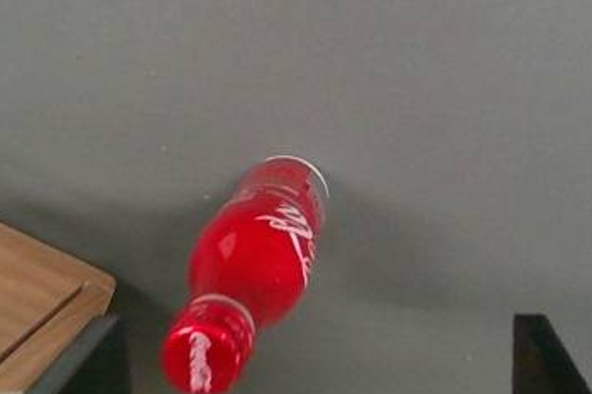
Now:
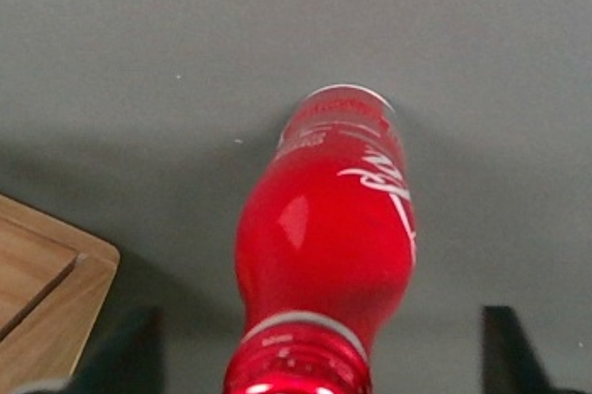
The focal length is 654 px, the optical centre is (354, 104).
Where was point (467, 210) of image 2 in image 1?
[379, 251]
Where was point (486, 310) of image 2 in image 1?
on the gripper
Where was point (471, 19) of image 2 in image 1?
[378, 109]
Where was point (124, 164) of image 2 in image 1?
[121, 214]
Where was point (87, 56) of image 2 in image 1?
[96, 133]
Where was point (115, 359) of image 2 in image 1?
on the gripper
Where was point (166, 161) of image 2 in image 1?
[153, 212]
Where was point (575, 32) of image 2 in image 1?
[455, 119]
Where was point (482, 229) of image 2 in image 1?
[391, 266]
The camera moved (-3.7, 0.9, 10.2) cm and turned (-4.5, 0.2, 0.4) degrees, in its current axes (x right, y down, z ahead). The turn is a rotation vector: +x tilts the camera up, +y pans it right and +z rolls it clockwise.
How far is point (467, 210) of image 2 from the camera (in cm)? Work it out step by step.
In image 1: (379, 251)
Lens distortion: small
With the camera's turn undone = (379, 251) rotated by (4.5, -0.2, -0.4) degrees = (377, 198)
Shift in x = 377 - 467 = -90 px
Pixels from centre = 377 - 354 = 23 px
Depth = (focal length · move right - pixels from centre · move ahead) / shift = (654 · (-3.7) - 23 · 10.2) / (-90) = (-2419.8 - 234.6) / (-90) = -2654.4 / (-90) = 29.5 cm
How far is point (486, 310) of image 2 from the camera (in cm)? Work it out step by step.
In image 1: it moves with the camera, so can't triangulate
Estimated depth ≈ 13.5 cm
